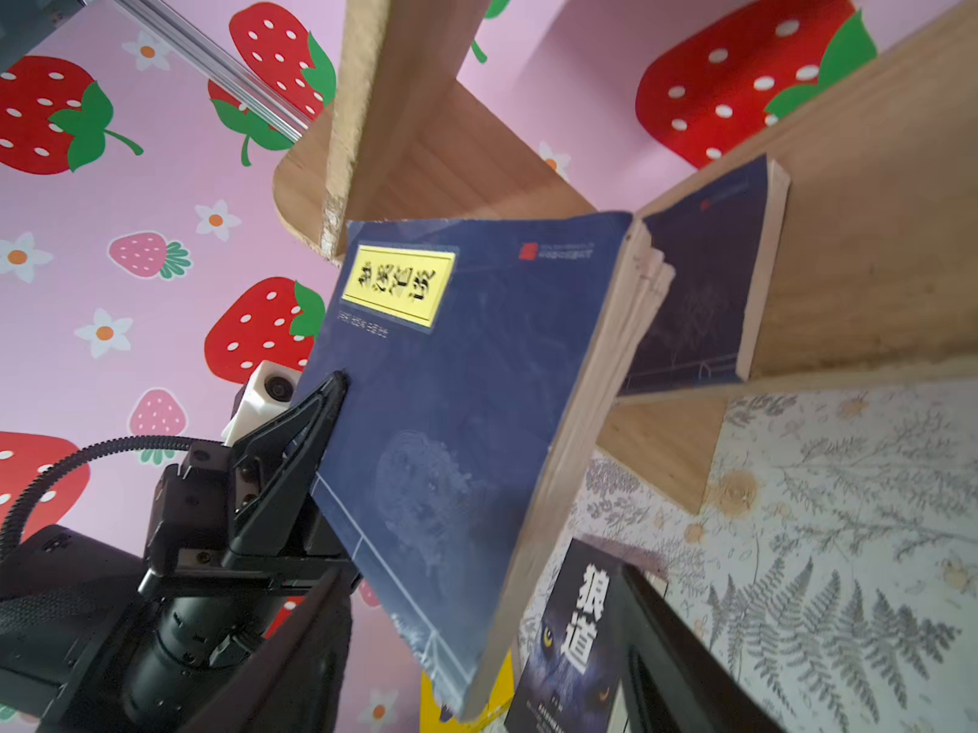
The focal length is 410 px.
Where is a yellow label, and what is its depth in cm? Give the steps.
Pixel: (396, 283)
Edge pixels: (386, 314), (408, 249)
Size in the image = √((408 − 386)² + (314 − 249)²) = 69 px
True size ≈ 3.0 cm
Depth = focal length × true size / size in the image = 410 × 3.0 / 69 = 17.8 cm
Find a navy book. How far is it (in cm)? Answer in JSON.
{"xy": [717, 233], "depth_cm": 23.9}
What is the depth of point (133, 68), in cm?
63.0
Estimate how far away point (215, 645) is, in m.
0.21
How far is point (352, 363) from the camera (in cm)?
20.2
